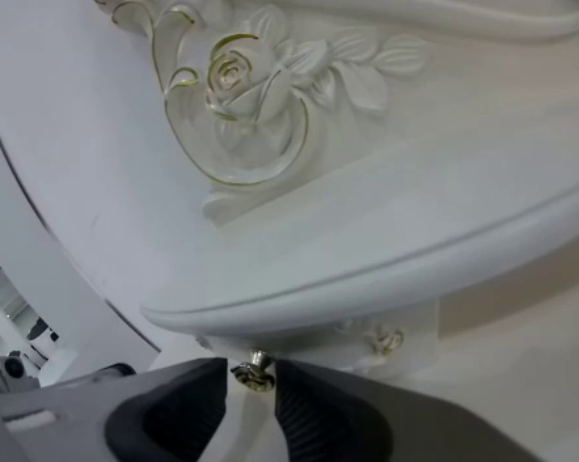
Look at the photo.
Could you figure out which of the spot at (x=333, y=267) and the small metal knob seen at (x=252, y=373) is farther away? The small metal knob seen at (x=252, y=373)
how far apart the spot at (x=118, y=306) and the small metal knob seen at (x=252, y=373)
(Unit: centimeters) Approximately 87.1 centimeters
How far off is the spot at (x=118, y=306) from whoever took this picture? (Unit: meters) Approximately 0.582 meters
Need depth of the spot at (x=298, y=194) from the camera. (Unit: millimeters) Approximately 173 millimeters
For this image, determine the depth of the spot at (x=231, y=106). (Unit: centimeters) Approximately 13.2 centimeters
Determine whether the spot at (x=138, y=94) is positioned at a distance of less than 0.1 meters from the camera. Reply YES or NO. NO
